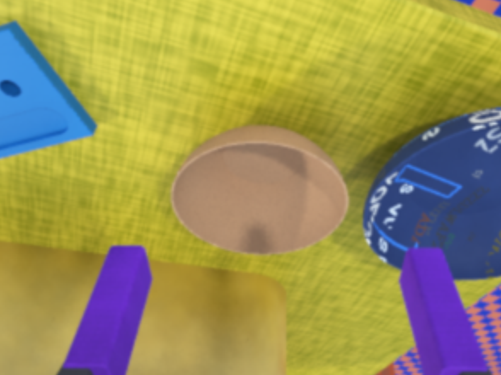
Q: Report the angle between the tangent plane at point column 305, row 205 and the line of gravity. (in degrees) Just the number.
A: 37
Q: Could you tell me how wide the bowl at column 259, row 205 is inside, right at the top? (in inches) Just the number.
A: 4.3
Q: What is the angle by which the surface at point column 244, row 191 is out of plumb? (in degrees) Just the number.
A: 47
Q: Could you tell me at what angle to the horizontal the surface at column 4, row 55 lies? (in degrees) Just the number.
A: 0
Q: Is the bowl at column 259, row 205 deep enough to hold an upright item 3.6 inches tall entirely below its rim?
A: no
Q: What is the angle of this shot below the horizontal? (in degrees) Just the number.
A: 41
